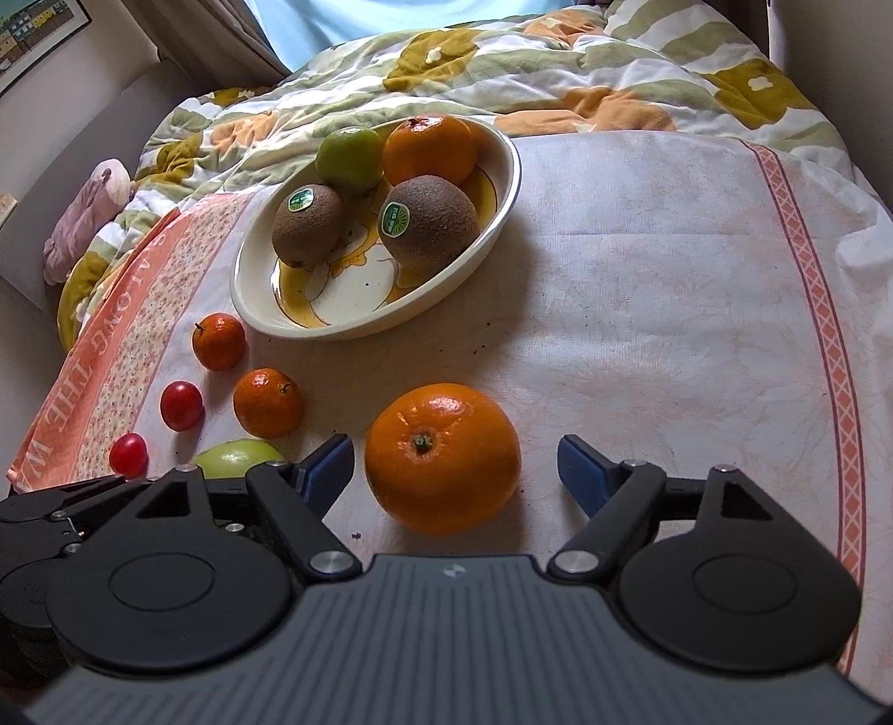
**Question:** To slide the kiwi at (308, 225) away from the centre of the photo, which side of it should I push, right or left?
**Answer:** Right.

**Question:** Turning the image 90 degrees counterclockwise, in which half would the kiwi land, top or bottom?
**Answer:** Bottom.

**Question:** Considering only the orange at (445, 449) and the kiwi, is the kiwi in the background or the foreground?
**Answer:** The background.

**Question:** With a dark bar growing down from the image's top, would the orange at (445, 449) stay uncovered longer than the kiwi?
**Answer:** Yes.

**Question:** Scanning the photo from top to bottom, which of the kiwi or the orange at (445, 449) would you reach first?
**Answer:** The kiwi.

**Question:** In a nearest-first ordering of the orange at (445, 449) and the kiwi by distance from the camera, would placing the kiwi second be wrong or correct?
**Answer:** Correct.

